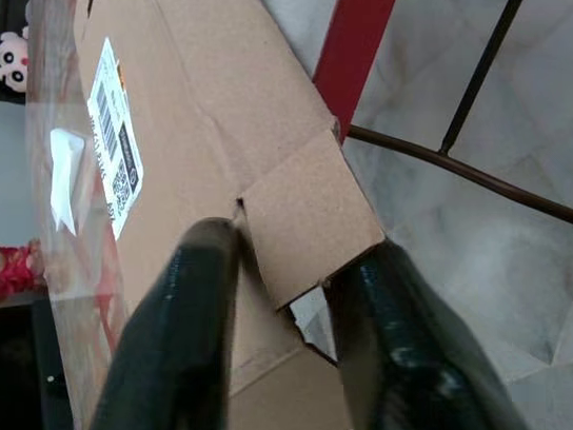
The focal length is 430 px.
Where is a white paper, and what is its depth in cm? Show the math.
Location: (67, 145)
Edge pixels: (67, 132), (67, 228)
Size in the image = 228 - 132 = 96 px
True size ≈ 7.9 cm
Distance = focal length * true size / size in the image = 430 * 7.9 / 96 = 35.4 cm
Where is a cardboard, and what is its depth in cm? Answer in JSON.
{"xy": [234, 124], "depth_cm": 10.8}
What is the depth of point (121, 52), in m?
0.189
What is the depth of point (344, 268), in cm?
7.1
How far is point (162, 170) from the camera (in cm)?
14.7
